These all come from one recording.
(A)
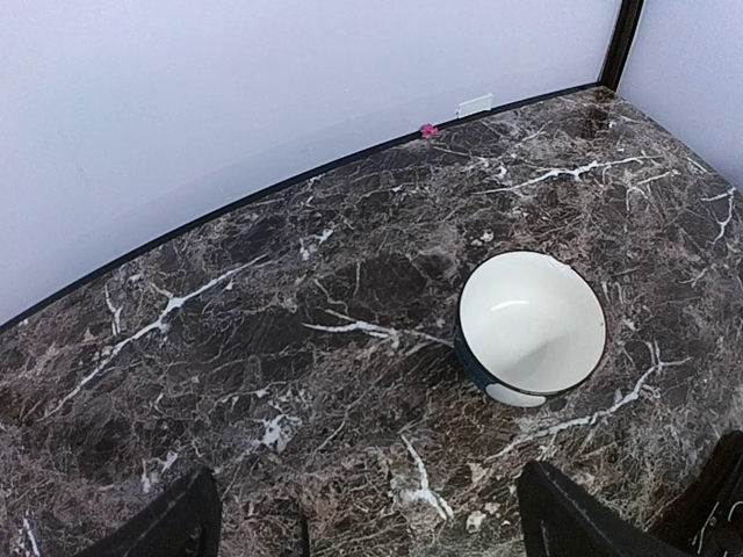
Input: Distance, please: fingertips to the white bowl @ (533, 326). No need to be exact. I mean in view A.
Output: 25 cm
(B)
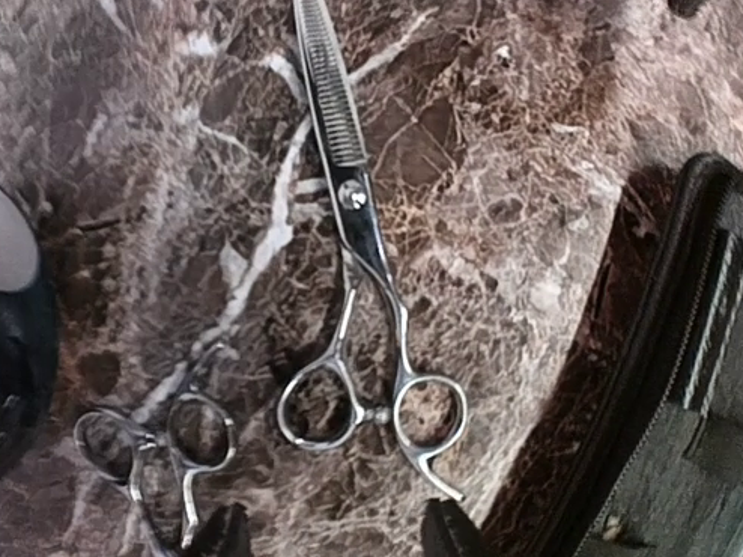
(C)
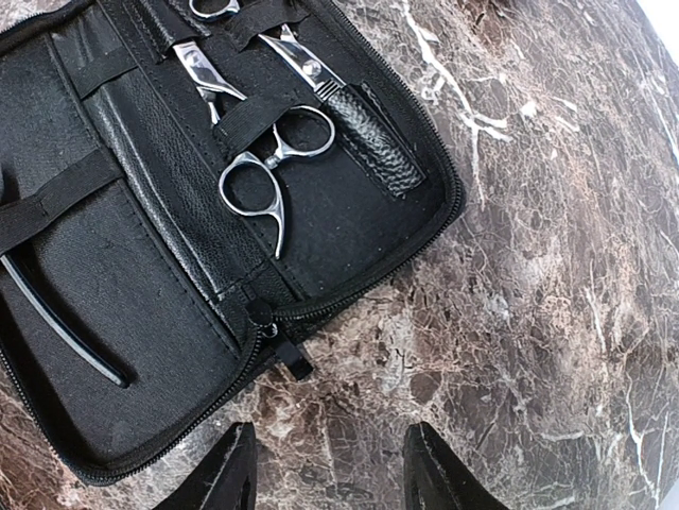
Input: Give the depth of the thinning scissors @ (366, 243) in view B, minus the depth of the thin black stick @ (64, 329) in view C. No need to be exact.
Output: 4 cm
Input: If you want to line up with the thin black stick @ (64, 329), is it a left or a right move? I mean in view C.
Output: Left
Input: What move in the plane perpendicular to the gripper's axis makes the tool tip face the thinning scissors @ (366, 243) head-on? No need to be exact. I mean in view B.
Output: Right: 1 cm, up: 3 cm
